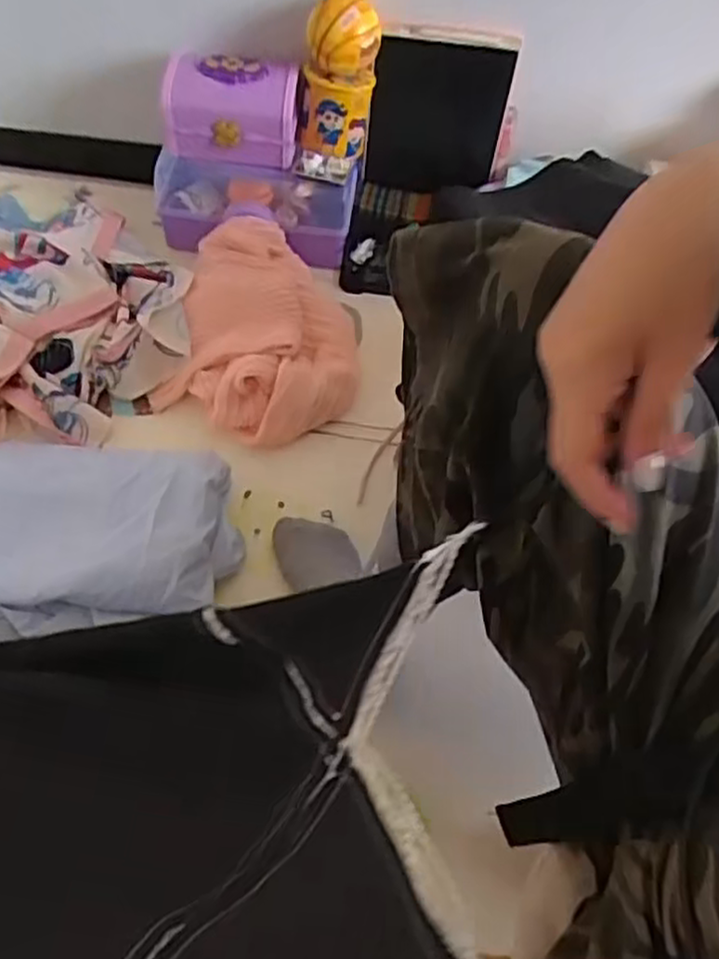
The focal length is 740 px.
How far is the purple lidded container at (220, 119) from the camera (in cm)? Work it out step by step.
Edge pixels: (161, 112), (296, 112)
Actual span ≈ 17.4 cm
Span in the image = 296 - 161 = 135 px
Distance from the camera = focal length × actual span / span in the image = 740 × 17.4 / 135 = 95.4 cm
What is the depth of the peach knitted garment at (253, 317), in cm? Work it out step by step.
Edge pixels: (282, 231), (216, 428)
Actual span ≈ 25.9 cm
Span in the image = √((282 - 216)² + (428 - 231)²) = 208 px
Distance from the camera = focal length × actual span / span in the image = 740 × 25.9 / 208 = 92.1 cm
